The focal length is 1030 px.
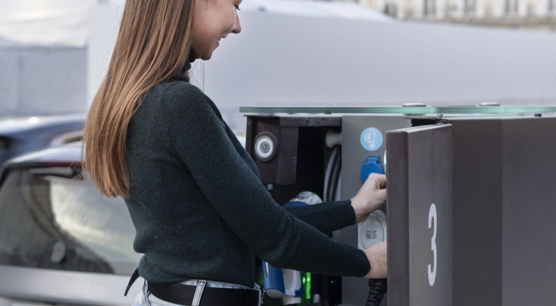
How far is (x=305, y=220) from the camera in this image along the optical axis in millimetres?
2258

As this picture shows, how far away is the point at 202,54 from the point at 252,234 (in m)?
0.39

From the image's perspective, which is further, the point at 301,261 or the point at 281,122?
the point at 281,122

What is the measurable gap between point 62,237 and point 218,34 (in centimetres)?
214

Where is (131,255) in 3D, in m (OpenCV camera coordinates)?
(-0.55, 0.38, 3.91)

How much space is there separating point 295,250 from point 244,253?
106 millimetres

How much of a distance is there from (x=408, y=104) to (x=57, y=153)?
86.2 inches

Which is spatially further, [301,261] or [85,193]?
[85,193]

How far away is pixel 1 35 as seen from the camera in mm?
18296

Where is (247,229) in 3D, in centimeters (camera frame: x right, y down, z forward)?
(-6, 14, 195)

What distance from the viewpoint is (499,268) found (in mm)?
2503

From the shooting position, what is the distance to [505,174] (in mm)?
2513

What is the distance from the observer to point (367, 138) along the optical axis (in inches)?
102

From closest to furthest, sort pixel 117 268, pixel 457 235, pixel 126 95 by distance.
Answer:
pixel 126 95
pixel 457 235
pixel 117 268

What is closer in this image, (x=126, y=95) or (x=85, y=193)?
(x=126, y=95)

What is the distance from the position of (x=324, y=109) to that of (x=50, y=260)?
64.0 inches

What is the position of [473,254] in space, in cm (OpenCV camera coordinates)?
(48, 25, 249)

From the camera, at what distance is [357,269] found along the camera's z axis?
2099 mm

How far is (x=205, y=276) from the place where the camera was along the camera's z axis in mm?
1996

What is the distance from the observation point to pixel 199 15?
6.75 feet

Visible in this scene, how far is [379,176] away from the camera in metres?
2.32

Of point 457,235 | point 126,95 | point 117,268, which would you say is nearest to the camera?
point 126,95

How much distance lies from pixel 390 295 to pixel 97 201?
2.36m
